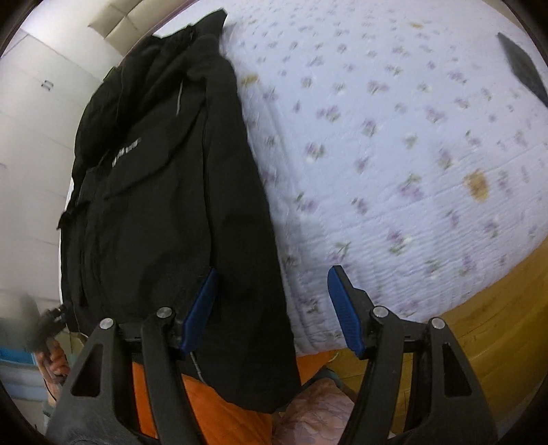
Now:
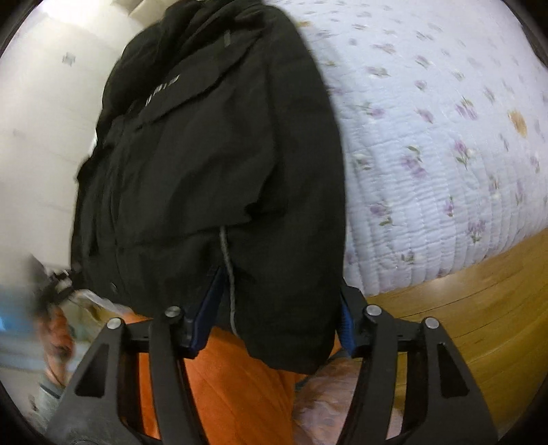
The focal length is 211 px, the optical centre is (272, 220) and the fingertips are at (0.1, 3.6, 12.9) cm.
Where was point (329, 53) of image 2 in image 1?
[270, 124]
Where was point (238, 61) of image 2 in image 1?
[184, 139]
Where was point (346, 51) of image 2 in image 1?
[288, 121]
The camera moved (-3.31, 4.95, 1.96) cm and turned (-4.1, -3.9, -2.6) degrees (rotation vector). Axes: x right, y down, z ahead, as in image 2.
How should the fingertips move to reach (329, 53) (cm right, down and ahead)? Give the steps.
Same point in image 1: (270, 124)
Lens distortion: too large to triangulate
Depth by eye: about 12.3 cm
Right of the camera: about 4.5 cm
Down from the camera: about -13.2 cm
From the fingertips = (right, down, depth) - fingertips = (4.5, -13.2, 12.3) - (0.1, 3.6, 12.9) = (4.4, -16.8, -0.6) cm
Between the fingers? no
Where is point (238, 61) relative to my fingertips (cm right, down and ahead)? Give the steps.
Same point in image 1: (184, 139)
Lens distortion: too large to triangulate
Depth by eye: about 13.7 cm
Right of the camera: about -2.8 cm
Down from the camera: about -13.2 cm
From the fingertips = (right, down, depth) - fingertips = (-2.8, -13.2, 13.7) - (0.1, 3.6, 12.9) = (-2.9, -16.8, 0.8) cm
Between the fingers? no
